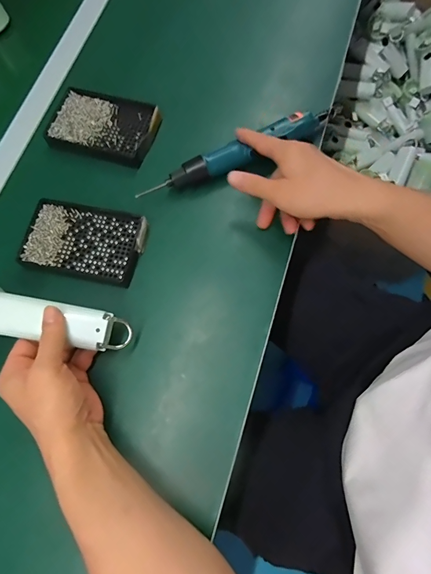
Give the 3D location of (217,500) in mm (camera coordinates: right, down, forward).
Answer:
(2, 214, 342)

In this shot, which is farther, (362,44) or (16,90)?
(362,44)

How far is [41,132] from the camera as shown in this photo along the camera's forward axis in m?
0.47

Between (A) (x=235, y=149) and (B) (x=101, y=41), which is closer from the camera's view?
(A) (x=235, y=149)

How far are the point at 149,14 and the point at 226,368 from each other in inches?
24.03

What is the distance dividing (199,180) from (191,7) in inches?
14.41

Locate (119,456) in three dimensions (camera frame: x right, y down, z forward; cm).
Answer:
(-9.3, 16.4, 32.9)

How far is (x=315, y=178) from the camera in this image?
0.34 m

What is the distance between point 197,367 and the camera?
0.39 m

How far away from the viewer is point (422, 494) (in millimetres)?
279

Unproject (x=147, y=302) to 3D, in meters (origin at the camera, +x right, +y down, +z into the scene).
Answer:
(-0.081, 0.019, 0.408)

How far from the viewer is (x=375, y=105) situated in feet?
3.02

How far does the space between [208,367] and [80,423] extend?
14.2 cm

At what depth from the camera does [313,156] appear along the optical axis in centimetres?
35.2

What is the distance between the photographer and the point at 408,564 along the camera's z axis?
25.1 cm

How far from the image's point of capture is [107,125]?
471mm

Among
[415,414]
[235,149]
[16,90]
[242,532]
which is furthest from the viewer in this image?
[16,90]

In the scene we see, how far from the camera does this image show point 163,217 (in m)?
0.44

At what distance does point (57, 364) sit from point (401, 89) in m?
1.11

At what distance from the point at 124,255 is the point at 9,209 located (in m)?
0.20

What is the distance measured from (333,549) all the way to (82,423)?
39.3 cm

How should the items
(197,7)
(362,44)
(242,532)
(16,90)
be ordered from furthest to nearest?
(362,44) → (16,90) → (197,7) → (242,532)

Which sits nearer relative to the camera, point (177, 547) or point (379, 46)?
point (177, 547)
